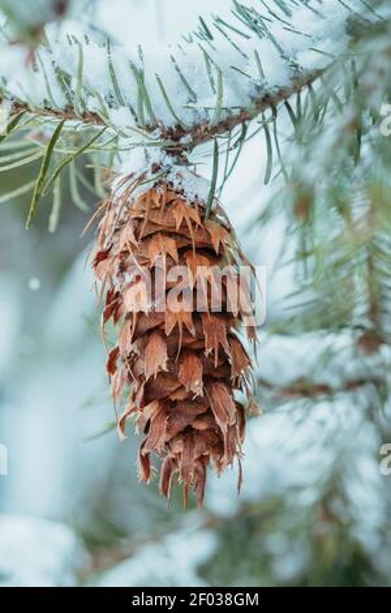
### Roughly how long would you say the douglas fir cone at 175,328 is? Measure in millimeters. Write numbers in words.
seventy-three millimetres

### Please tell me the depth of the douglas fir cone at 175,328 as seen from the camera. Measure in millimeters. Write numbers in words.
two hundred seventy-eight millimetres

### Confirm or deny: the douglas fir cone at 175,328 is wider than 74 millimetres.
no

